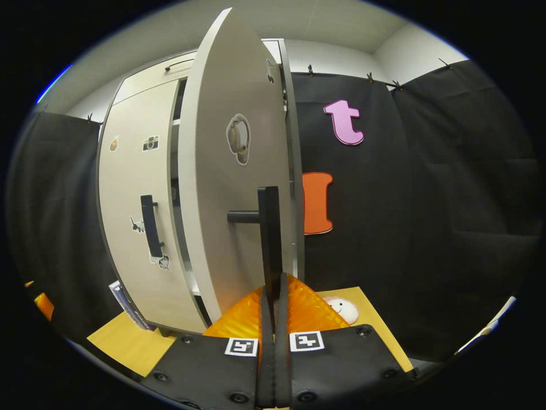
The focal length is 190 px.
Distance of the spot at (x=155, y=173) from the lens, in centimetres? It's about 26.7 cm away.
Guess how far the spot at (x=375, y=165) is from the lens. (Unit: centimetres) It's roughly 76.4 cm from the lens.
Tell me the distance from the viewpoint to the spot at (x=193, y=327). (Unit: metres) It's about 0.316 m away.
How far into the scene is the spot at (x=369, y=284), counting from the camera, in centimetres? Around 79.7 cm.
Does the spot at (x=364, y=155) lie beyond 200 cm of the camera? No
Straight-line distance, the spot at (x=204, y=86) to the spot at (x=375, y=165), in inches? Just about 34.1 in.
